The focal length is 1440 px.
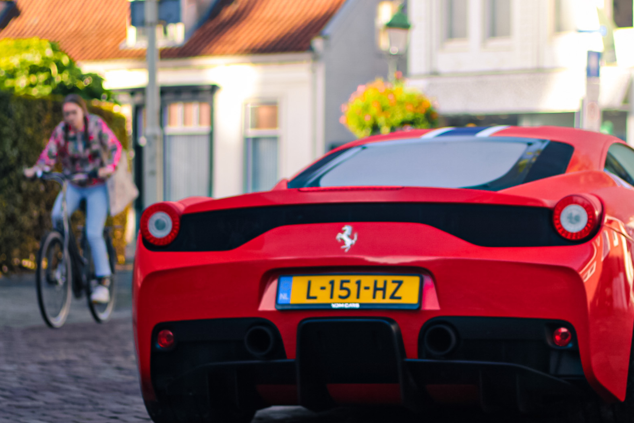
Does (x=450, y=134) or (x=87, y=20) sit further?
(x=87, y=20)

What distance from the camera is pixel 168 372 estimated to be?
225 inches

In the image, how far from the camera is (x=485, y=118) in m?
30.8

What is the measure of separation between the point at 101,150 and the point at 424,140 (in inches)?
221

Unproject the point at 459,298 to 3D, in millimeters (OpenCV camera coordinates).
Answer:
(514, 314, 5160)

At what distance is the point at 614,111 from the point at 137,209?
11.4m

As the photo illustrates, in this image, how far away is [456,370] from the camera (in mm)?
5200

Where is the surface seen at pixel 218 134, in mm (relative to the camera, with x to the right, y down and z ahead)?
(-2298, -1796, 33937)

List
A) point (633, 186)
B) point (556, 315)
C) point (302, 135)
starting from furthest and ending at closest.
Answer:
1. point (302, 135)
2. point (633, 186)
3. point (556, 315)

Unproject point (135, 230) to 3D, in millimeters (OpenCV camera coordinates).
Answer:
(-4023, 421, 32080)

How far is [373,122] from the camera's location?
92.3 feet

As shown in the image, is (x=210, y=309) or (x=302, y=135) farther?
(x=302, y=135)

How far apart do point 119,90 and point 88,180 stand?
23752mm

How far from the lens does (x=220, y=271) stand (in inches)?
215

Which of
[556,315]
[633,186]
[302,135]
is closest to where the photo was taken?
[556,315]

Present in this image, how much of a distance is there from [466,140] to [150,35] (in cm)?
1168

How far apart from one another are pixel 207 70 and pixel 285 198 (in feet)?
93.2

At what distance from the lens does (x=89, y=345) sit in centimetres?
990

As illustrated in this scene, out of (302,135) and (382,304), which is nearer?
(382,304)

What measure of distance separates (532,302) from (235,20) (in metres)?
29.3

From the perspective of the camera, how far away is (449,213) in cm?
523

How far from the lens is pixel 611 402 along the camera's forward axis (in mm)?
5444

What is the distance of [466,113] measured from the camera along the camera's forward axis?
30680 millimetres
